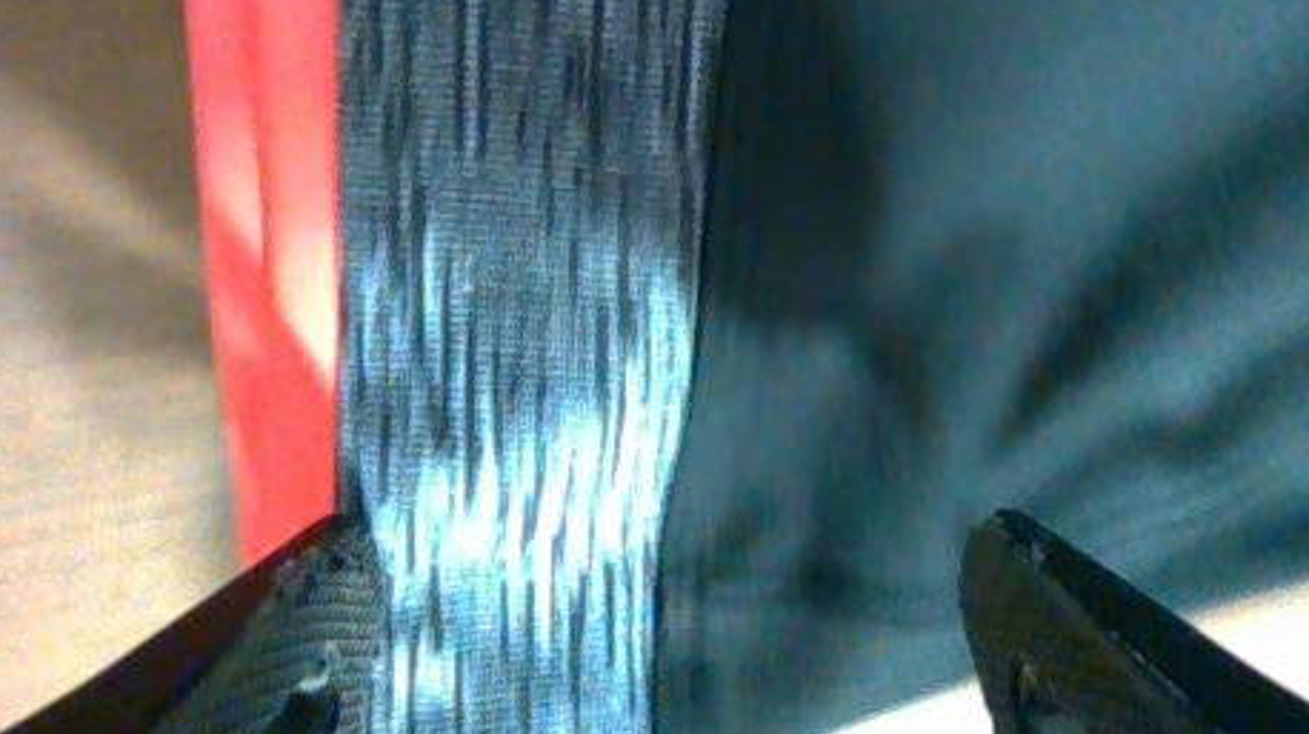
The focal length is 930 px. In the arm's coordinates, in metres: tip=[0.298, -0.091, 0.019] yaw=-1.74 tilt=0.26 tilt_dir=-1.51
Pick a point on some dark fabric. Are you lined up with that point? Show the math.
Dark fabric: pixel (1141, 275)
Spot straight below the gripper: (619, 421)
Gap right in the image ≈ 0.078 m
Gap up in the image ≈ 0.010 m
Image right, in the arm's axes = (cos(yaw), sin(yaw)) = (cos(-1.74), sin(-1.74)) = (-0.168, -0.986)
Image up, in the arm's axes = (-sin(yaw), cos(yaw)) = (0.986, -0.168)
Move = gap right × image right + gap up × image up = 0.078 × (-0.168, -0.986) + 0.010 × (0.986, -0.168) = (-0.003, -0.079) m
Target = tip + move = (0.298, -0.091) + (-0.003, -0.079) = (0.295, -0.170) m
Length of the move = √((-0.003)² + (-0.079)²) = 0.079 m
Lined up (within 0.02 m)? 0.079 ≥ 0.02, so no
